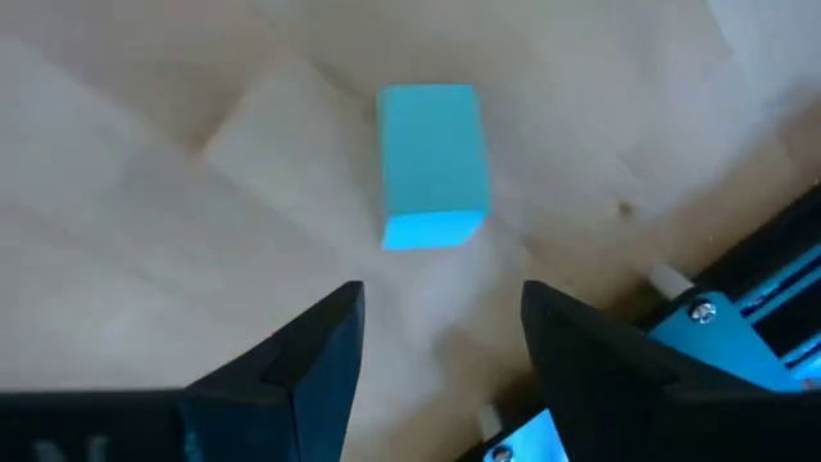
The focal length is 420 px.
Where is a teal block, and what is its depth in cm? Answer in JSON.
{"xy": [432, 164], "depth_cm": 12.0}
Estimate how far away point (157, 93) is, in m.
0.12
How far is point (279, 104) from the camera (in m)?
0.12
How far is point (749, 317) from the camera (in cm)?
17.7
